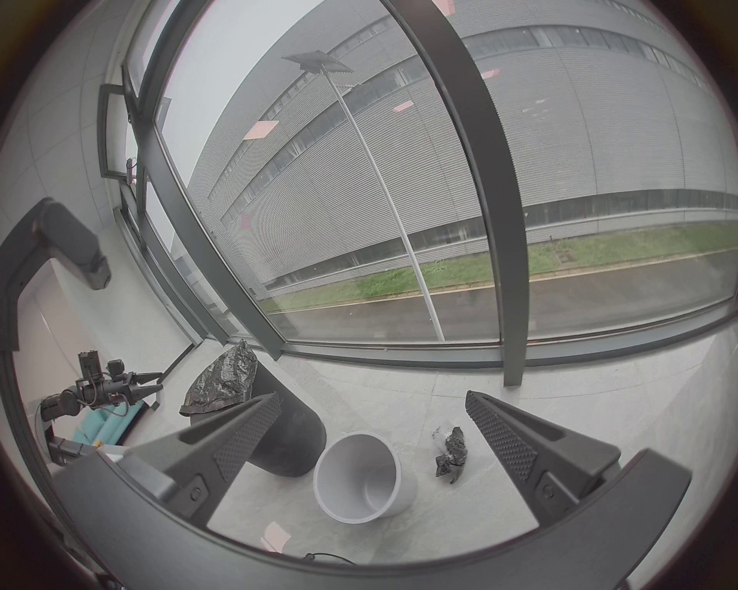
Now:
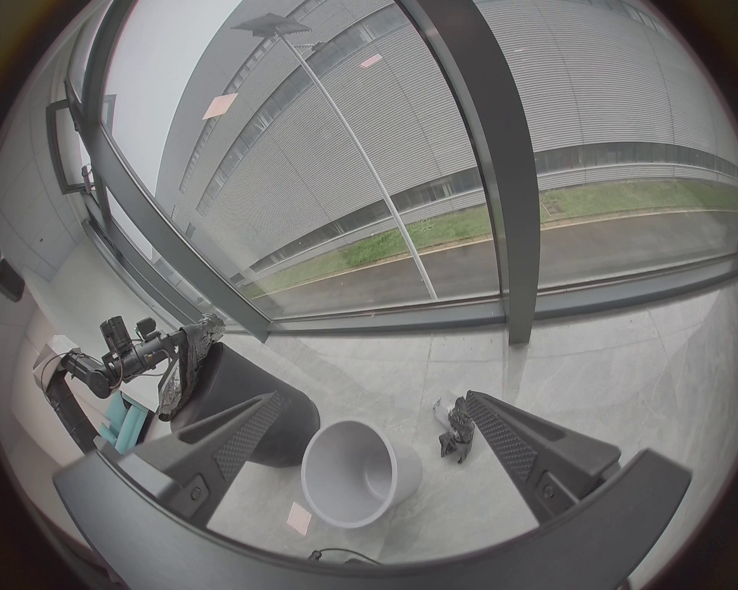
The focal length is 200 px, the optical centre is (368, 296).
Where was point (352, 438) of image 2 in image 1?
[361, 451]
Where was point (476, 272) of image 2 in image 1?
[479, 321]
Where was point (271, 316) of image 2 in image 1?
[286, 336]
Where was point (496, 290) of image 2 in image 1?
[496, 338]
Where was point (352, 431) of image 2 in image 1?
[363, 445]
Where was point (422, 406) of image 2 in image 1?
[422, 433]
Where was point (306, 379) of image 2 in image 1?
[316, 400]
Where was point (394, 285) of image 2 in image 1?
[408, 324]
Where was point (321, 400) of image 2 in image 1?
[329, 420]
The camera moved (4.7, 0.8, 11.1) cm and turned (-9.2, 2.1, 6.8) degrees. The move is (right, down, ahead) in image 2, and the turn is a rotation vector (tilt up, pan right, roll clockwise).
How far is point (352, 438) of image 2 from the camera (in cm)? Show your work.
In image 1: (361, 451)
Lens distortion: too large to triangulate
Estimated depth ~ 44.2 cm
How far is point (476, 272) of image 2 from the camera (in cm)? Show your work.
In image 1: (479, 321)
Lens distortion: too large to triangulate
Estimated depth ~ 56.7 cm
